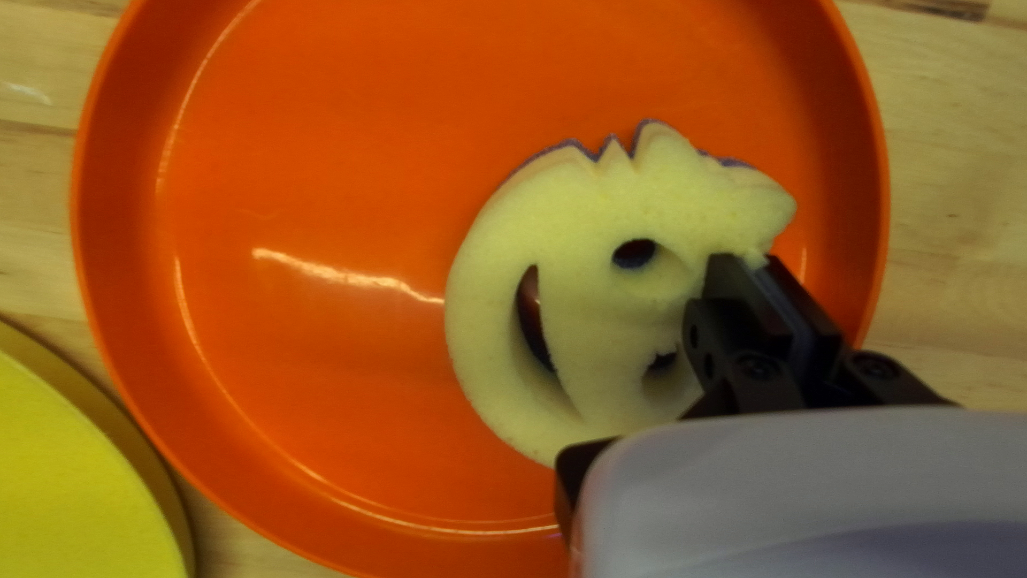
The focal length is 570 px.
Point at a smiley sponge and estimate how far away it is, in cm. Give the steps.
Location: (600, 320)
Edges: (515, 448), (677, 131)
Span in pixels = √((677 - 515)² + (448 - 131)²) = 356 px
Actual span ≈ 10.6 cm
Distance from the camera = focal length · actual span / span in pixels = 570 · 10.6 / 356 = 17.0 cm
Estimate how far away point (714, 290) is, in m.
0.148
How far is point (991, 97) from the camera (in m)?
0.178
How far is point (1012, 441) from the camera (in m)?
0.074
